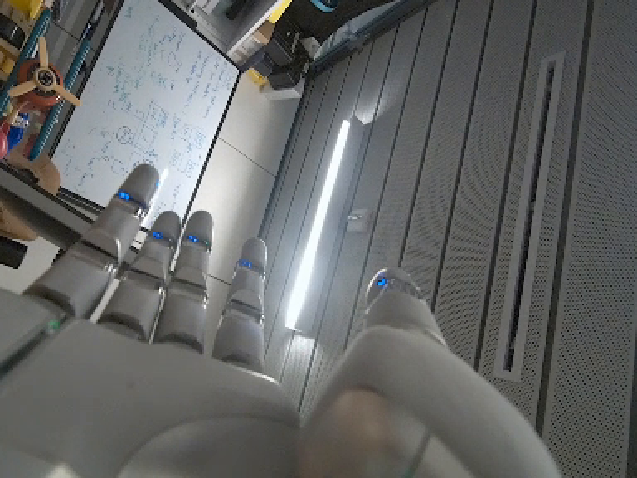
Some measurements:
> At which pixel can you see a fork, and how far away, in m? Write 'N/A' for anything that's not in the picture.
N/A
> Find the bright light strip. Give the pixel, then the depth in m. Write 'N/A' for anything that's not in the picture.
x=320, y=224, 2.11 m
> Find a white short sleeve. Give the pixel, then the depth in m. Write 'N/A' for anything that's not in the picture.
N/A
